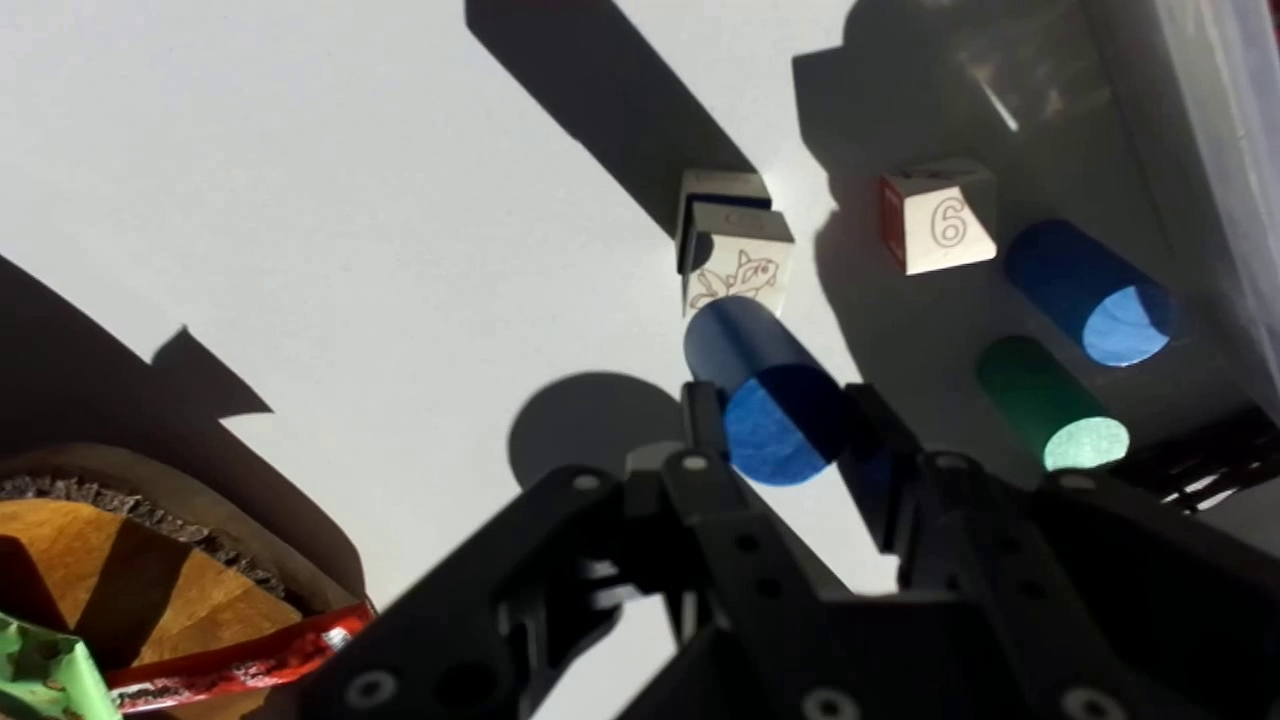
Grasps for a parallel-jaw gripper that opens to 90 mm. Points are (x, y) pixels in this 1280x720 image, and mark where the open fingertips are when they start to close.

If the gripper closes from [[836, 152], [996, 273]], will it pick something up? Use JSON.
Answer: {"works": false, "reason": "blocked"}

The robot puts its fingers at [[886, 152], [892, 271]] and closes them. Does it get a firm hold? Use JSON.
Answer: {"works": true}

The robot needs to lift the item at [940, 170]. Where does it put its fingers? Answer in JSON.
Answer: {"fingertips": [[853, 220], [1004, 188]]}

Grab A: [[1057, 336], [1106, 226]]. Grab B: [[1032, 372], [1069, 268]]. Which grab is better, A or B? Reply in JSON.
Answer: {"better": "A", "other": "finger_hits_object"}

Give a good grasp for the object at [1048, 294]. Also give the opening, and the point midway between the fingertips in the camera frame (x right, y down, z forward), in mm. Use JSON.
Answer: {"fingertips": [[1066, 348], [1102, 213]], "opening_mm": 51, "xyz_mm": [152, -27, 255]}

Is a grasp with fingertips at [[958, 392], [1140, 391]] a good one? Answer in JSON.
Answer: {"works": true}

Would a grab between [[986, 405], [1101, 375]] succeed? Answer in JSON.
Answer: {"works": true}

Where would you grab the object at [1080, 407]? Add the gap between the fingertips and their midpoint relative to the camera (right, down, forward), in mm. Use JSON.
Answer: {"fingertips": [[970, 410], [1121, 380]], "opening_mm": 55, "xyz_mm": [151, 13, 277]}

